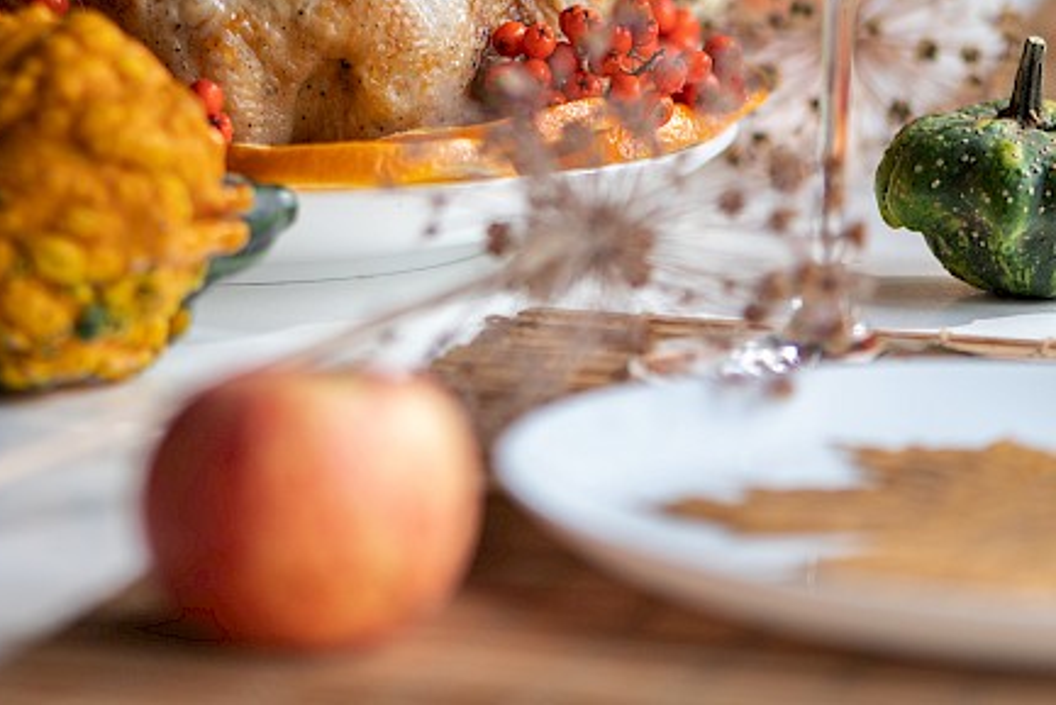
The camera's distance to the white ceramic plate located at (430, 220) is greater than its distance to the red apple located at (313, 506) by twenty-three centimetres.
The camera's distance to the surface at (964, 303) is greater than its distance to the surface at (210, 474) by twenty-seven centimetres.
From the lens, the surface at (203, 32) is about one hundred six centimetres away.
